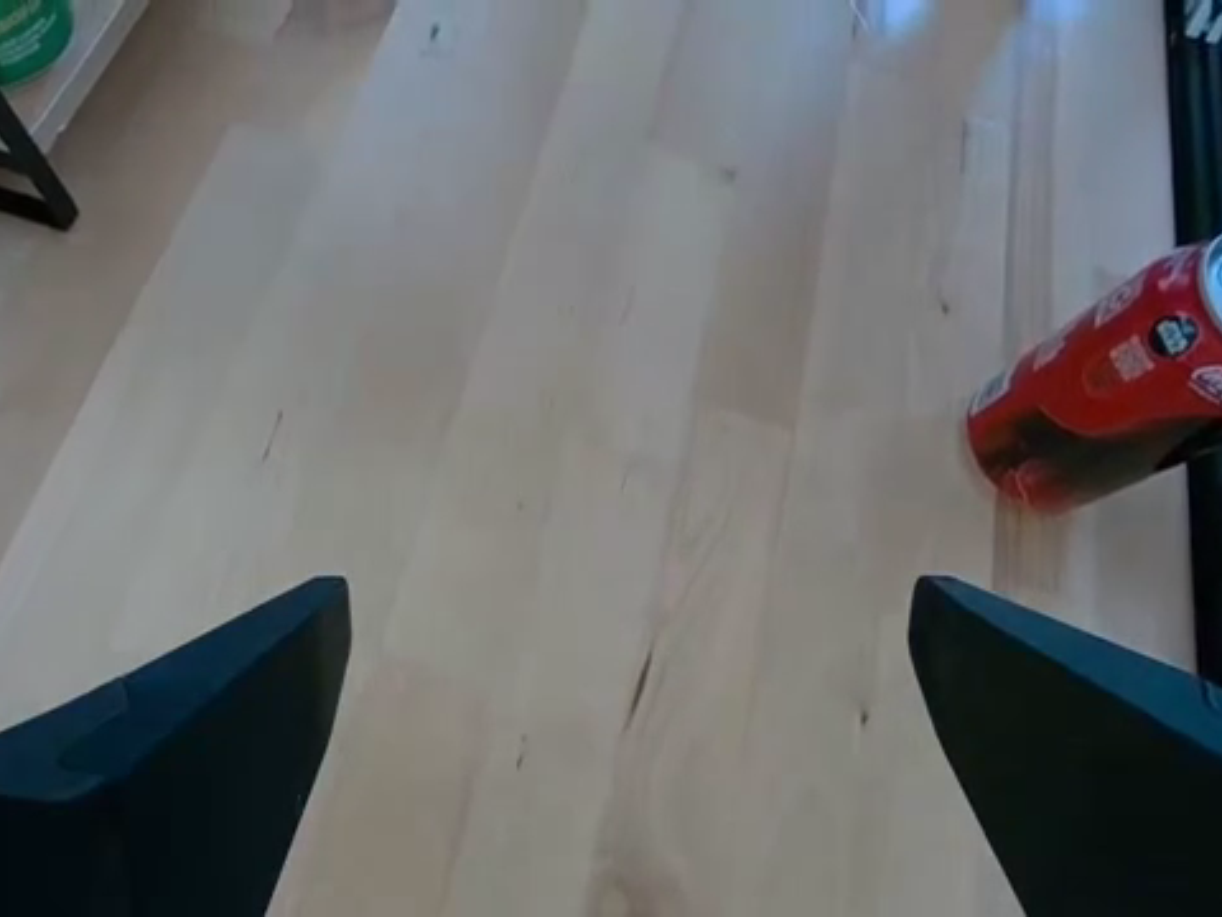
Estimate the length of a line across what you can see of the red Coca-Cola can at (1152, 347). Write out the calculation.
True size ≈ 6.3 cm
Edges: (1125, 283), (1197, 452)
Size in the image = √((1197 - 1125)² + (452 - 283)²) = 184 px
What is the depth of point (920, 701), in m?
0.322
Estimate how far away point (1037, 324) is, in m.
0.395
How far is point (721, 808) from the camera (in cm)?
29.9
